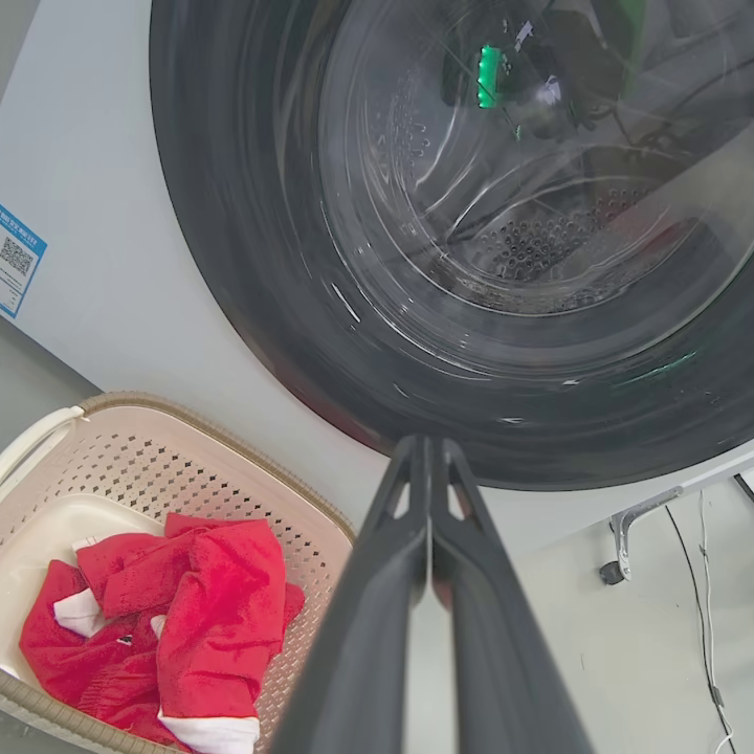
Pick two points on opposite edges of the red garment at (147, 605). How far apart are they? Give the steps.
Real size ≈ 17.9 cm
Edge pixels: (51, 563), (270, 659)
Size in pixels = √((270 - 51)² + (659 - 563)²) = 239 px
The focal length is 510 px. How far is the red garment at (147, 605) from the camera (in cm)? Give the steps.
Distance = focal length × real size / size in pixels = 510 × 17.9 / 239 = 38.2 cm
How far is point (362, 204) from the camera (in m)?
0.369
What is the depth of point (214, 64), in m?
0.291
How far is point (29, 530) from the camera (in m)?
0.381
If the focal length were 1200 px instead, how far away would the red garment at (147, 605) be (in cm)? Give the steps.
Distance = focal length × real size / size in pixels = 1200 × 17.9 / 239 = 89.9 cm
